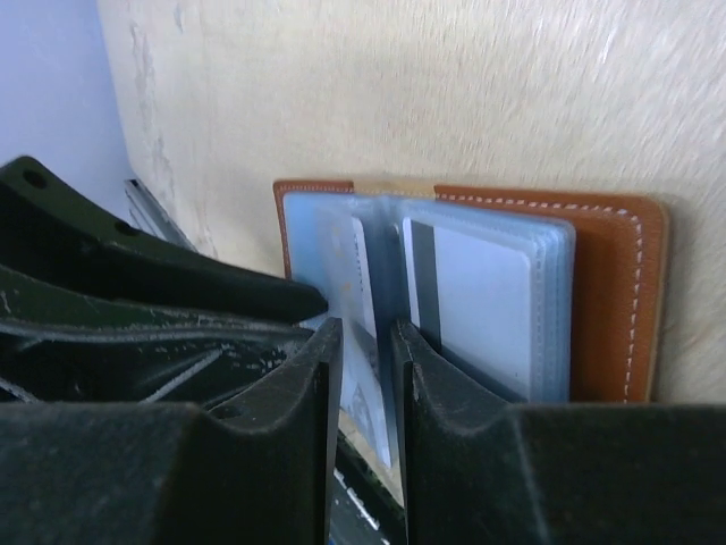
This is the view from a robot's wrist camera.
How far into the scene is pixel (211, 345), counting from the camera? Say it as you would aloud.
Fifteen centimetres
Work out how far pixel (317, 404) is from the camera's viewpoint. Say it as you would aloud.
Eight centimetres
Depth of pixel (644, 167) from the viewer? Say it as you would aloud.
Eight centimetres
